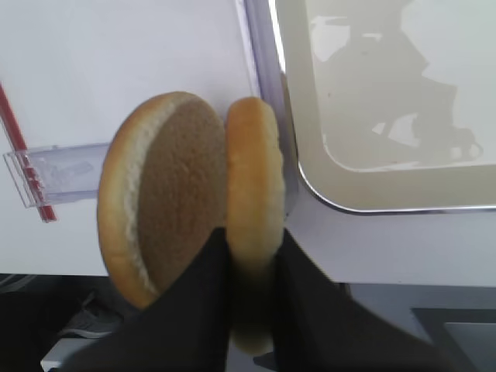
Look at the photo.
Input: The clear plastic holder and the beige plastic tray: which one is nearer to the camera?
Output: the beige plastic tray
